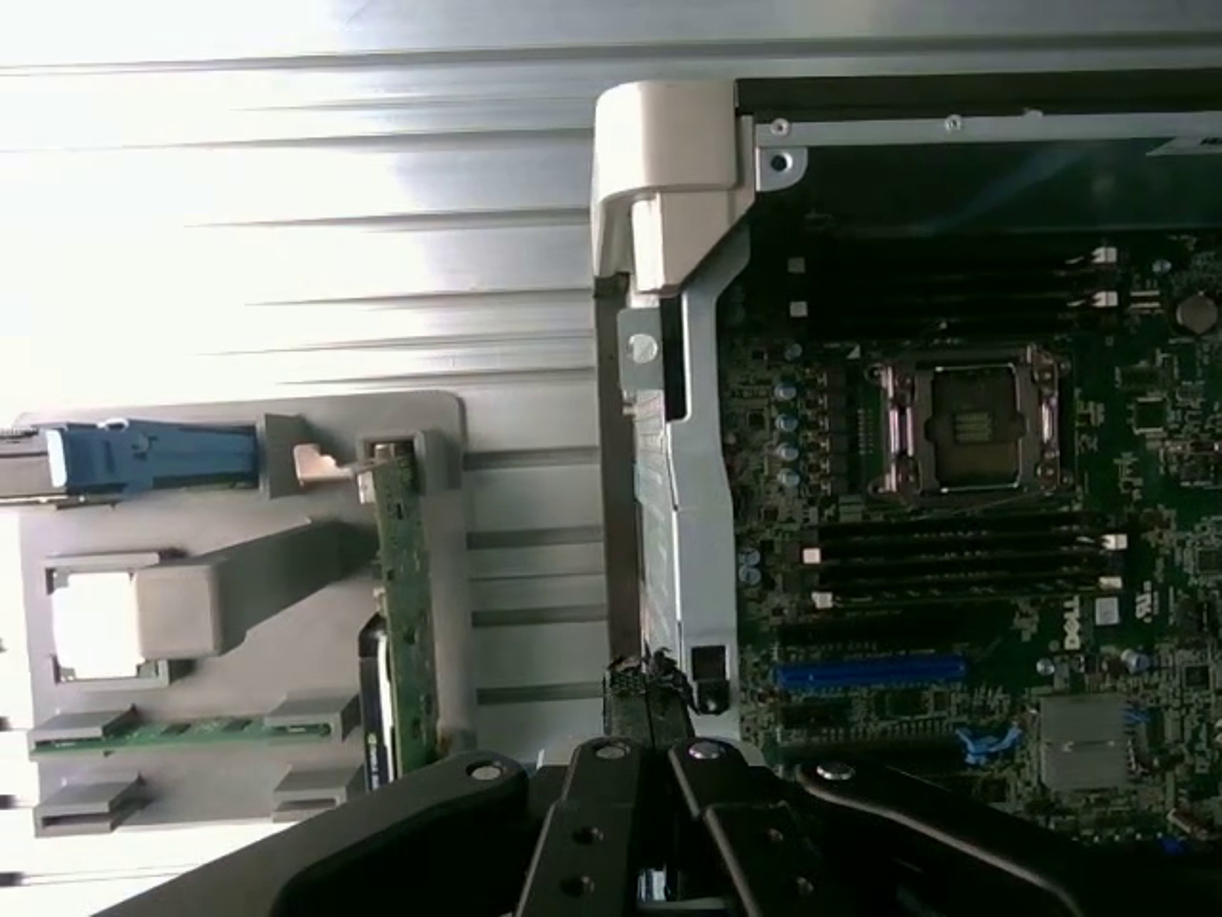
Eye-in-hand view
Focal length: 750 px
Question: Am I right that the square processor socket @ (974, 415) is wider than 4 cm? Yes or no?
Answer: Yes.

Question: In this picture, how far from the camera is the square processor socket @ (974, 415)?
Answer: 36.2 cm.

